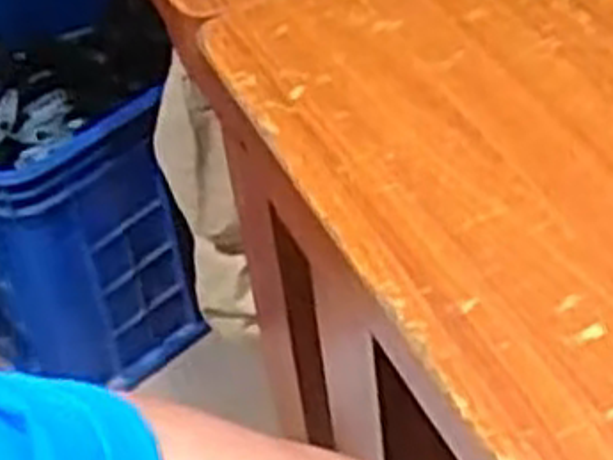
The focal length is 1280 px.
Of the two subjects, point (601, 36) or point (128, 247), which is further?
point (128, 247)

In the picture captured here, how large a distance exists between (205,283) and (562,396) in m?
0.632

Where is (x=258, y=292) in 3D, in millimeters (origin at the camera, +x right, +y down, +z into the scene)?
(-39, 50, 1034)

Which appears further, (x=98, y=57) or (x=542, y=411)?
(x=98, y=57)

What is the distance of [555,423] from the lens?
0.463 metres

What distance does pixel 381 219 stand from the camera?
55.2 centimetres

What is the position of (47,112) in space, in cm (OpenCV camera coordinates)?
(-25.9, -11.7, 127.4)

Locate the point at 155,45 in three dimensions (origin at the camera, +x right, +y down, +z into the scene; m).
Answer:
(-0.165, -0.202, 1.395)

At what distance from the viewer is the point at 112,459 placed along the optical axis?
30.4 centimetres

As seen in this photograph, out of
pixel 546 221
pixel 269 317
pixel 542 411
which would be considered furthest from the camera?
pixel 269 317

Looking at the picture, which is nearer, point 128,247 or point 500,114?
point 500,114

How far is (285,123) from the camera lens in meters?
0.599

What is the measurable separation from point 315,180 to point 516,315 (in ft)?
0.384

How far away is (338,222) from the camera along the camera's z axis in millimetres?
558

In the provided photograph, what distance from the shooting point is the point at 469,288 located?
0.512 m

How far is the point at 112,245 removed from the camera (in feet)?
3.824

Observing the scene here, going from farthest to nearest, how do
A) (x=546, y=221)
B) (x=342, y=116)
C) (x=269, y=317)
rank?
(x=269, y=317) → (x=342, y=116) → (x=546, y=221)

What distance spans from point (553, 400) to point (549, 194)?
0.110m

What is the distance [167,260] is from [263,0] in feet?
1.844

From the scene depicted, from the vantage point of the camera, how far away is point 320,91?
0.610 m

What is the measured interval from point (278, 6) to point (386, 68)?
7.7 cm

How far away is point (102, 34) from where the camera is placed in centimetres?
139.4

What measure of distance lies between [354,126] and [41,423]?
0.313m
